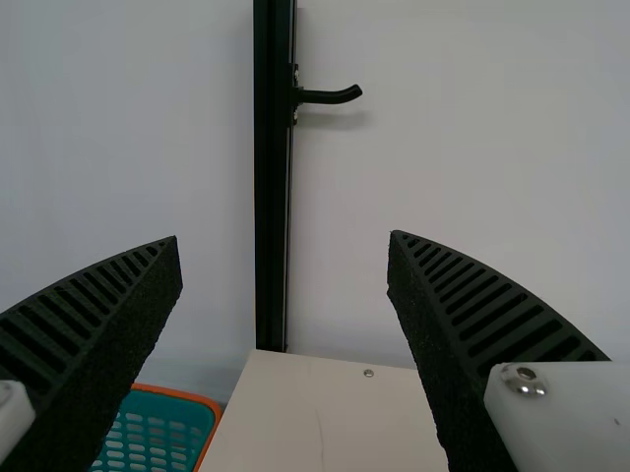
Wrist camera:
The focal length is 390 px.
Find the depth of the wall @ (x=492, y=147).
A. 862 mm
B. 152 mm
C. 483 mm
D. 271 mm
C
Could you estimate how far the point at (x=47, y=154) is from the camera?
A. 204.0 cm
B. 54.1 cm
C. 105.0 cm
B
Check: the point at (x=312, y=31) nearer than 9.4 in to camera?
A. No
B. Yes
A
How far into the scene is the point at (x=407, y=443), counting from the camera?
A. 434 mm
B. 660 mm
A
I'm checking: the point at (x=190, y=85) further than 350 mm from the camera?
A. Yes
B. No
A
